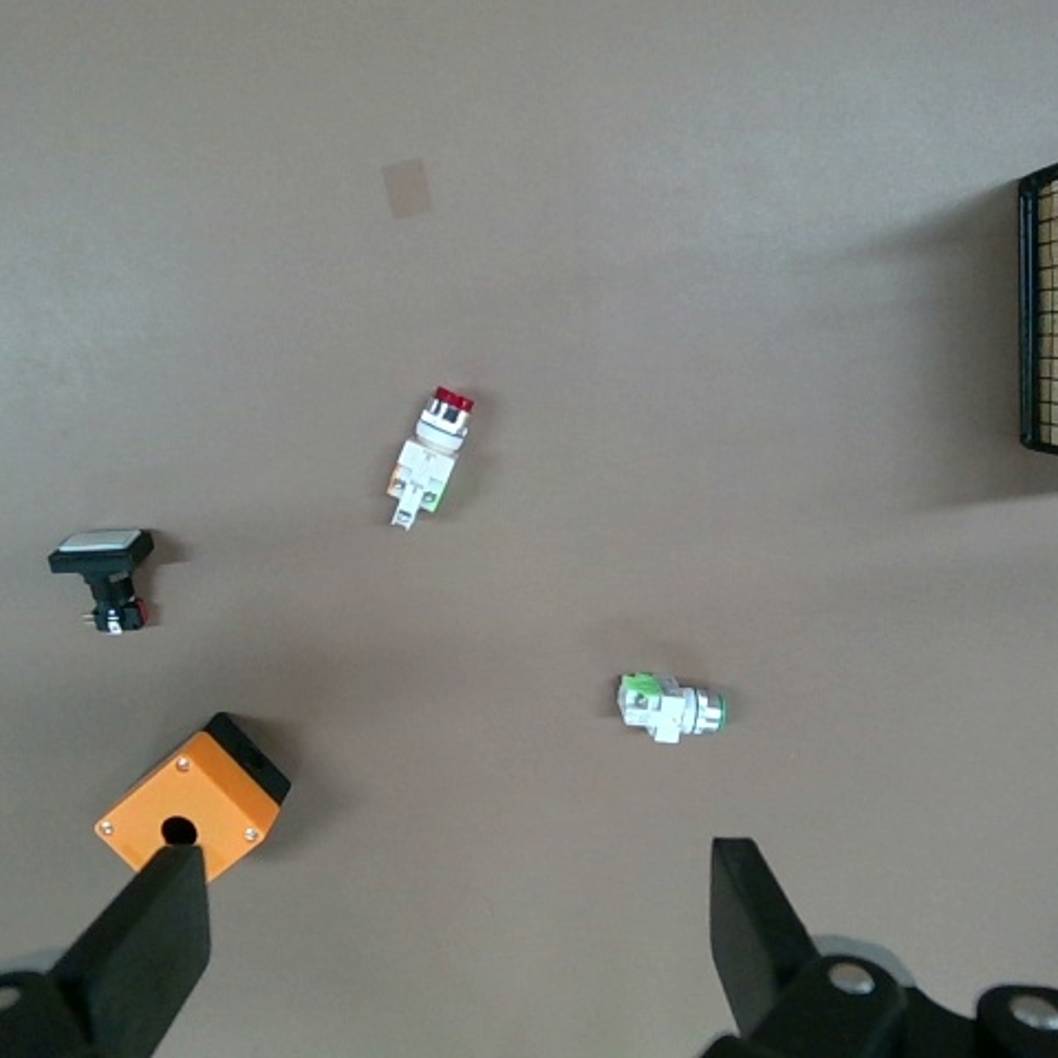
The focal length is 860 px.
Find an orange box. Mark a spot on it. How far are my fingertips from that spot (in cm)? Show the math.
Where the fingertips would meet: pixel (464, 861), depth ≈ 16.4 cm
Orange box: pixel (214, 799), depth ≈ 49.6 cm
Ahead = object depth − fingertip depth = 49.6 − 16.4 = 33.2 cm
Right of the fingertips ≈ -16.7 cm
Down from the fingertips ≈ 9.0 cm
Total distance = √(ahead² + right² + down²) = √(33.2² + (-16.7)² + 9.0²) = 38.2 cm
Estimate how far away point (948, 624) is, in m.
0.539
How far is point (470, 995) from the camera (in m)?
0.602
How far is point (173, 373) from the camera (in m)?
0.503
